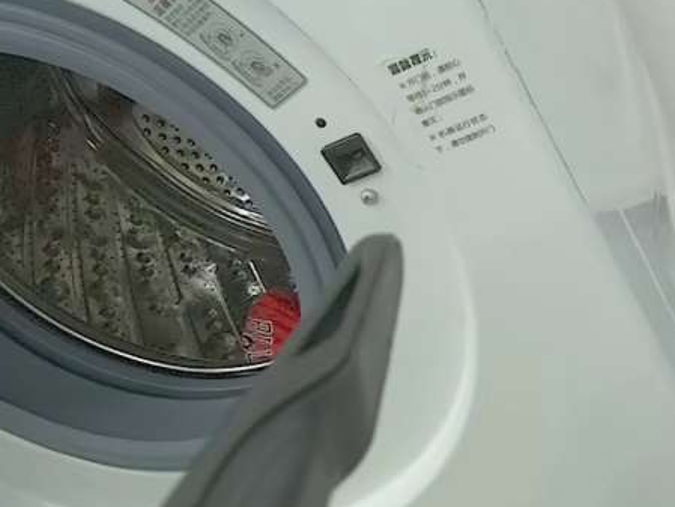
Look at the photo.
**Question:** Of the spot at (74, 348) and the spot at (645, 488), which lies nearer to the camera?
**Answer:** the spot at (645, 488)

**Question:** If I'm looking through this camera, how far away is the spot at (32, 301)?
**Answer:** 648 mm

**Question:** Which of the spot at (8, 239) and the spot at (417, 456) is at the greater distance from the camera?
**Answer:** the spot at (8, 239)

